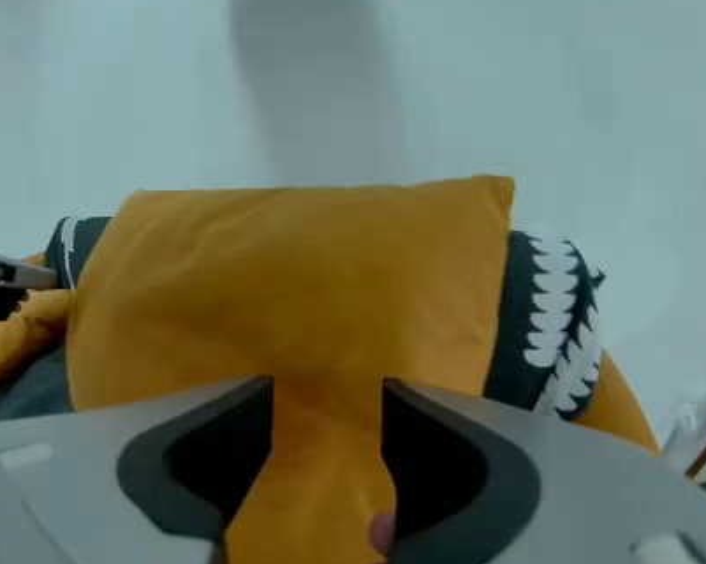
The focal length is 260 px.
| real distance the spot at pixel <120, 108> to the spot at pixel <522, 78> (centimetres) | 72.2 |
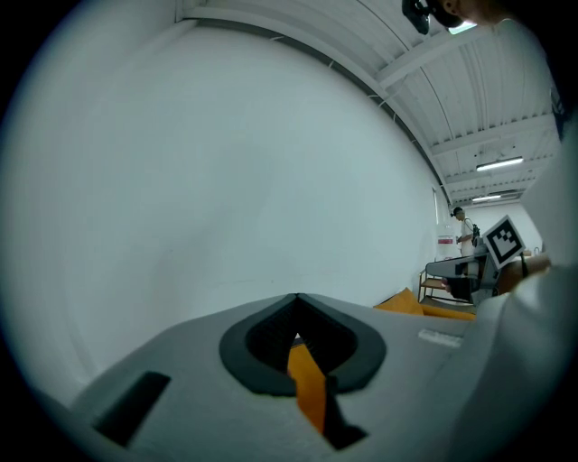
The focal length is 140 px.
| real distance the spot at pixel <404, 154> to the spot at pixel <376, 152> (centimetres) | 80.6 |
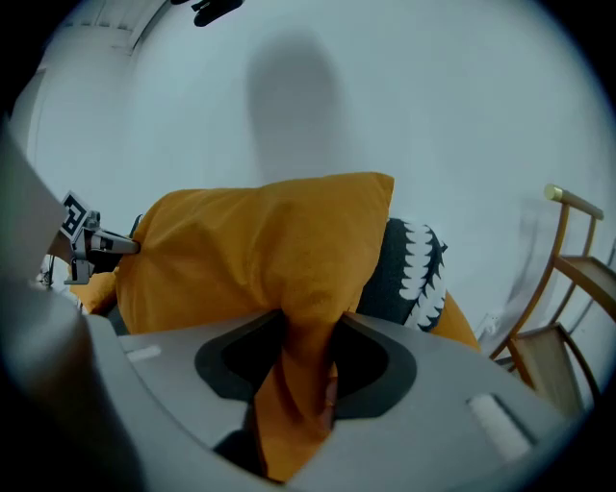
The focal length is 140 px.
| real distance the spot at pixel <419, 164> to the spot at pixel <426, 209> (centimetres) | 7.8 |
